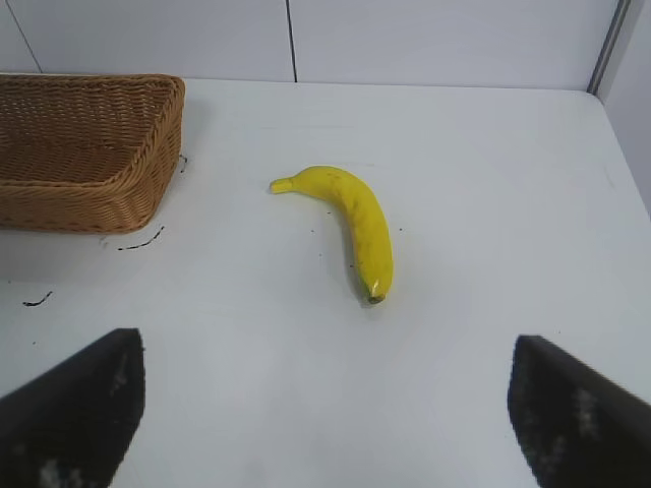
Prompt: From the camera's point of view, which is nearer: the point at x=375, y=200 or the point at x=345, y=79? Reply in plain English.
Response: The nearer one is the point at x=375, y=200.

Prompt: From the camera's point of view, which is nearer: the point at x=337, y=206 or the point at x=180, y=334? Reply in plain English.
Response: The nearer one is the point at x=180, y=334.

Prompt: Looking at this photo, what's the depth of the point at x=1, y=303? Reply in plain English.
Response: I'd estimate 45.1 cm.

Prompt: From this vantage point, how far off is the point at x=136, y=277? Reply in plain English.
Response: I'd say 46.7 cm.

Prompt: Find the depth of the point at x=211, y=262. Reply in plain English.
Response: About 47.7 cm from the camera.

